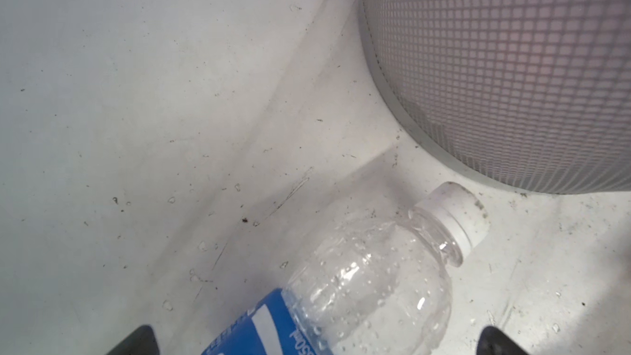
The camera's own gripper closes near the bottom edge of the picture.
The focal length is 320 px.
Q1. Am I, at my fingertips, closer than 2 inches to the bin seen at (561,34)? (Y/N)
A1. N

